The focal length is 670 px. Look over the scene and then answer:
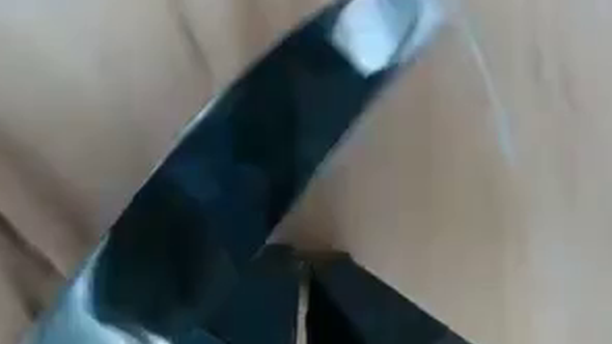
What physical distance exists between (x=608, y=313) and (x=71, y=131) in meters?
0.112

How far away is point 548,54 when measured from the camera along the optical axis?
0.416 ft

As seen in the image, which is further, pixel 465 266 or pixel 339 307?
pixel 465 266

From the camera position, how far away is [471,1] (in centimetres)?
12.2

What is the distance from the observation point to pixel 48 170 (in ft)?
0.390

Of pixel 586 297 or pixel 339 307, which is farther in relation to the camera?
pixel 586 297

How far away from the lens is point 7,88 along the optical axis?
0.113 m

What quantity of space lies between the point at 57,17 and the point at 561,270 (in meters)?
0.107

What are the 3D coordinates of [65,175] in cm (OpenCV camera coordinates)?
(-4.4, 0.1, 12.0)

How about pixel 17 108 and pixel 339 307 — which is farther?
pixel 17 108

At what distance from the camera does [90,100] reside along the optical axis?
11.6 centimetres

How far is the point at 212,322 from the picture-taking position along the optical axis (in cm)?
7.5

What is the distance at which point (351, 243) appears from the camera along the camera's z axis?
0.131m

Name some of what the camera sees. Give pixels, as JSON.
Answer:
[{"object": "silver knife", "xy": [233, 185]}]

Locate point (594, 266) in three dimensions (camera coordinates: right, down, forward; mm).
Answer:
(56, 19, 139)

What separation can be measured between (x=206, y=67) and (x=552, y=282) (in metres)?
0.081

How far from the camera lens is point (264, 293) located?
0.275ft

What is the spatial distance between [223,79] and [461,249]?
5.7 centimetres
